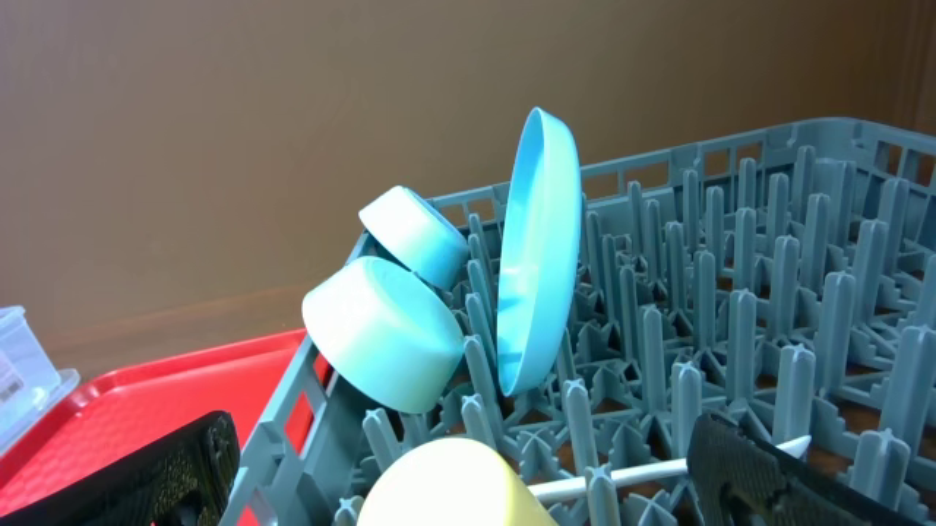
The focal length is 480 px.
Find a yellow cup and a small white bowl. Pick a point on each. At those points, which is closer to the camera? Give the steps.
Yellow cup: pixel (449, 484), depth ~ 16.1 cm
Small white bowl: pixel (382, 326), depth ~ 28.4 cm
Compare the depths: 16.1 < 28.4
Closer to the camera: yellow cup
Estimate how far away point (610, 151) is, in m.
0.585
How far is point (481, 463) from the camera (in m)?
0.163
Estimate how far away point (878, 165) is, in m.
0.428
